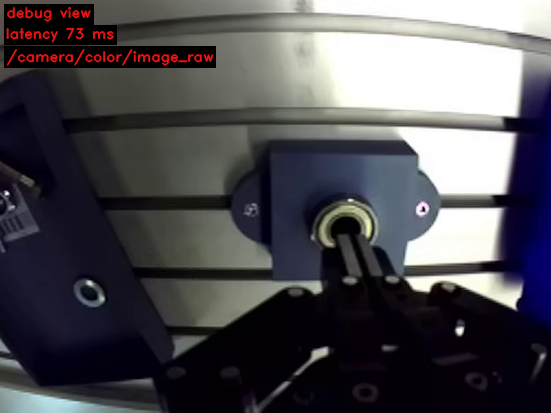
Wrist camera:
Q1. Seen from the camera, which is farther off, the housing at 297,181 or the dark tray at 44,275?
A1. dark tray

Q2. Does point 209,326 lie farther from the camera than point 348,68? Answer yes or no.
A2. yes

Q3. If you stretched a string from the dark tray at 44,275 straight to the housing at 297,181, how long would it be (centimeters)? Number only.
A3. 18.8

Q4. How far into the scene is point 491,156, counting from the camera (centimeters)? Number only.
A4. 22.6

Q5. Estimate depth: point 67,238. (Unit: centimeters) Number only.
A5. 24.6

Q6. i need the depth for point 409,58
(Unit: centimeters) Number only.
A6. 20.4

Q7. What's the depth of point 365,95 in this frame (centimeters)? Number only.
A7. 21.3

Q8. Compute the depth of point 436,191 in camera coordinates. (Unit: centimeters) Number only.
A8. 22.8

